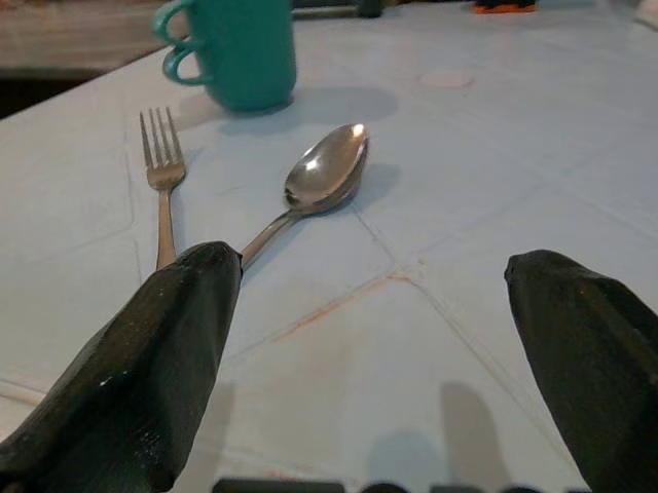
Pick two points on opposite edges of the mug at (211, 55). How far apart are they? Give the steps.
Actual span ≈ 9.4 cm
Endpoints: (166, 55), (294, 55)
Span in the image = 294 − 166 = 128 px
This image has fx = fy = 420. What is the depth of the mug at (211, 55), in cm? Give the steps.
Depth = focal length × actual span ÷ span in the image = 420 × 9.4 ÷ 128 = 30.8 cm
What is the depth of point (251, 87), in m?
0.32
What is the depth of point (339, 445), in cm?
13.0
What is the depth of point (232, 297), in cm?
10.0
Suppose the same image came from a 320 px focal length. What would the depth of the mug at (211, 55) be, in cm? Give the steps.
Depth = focal length × actual span ÷ span in the image = 320 × 9.4 ÷ 128 = 23.5 cm
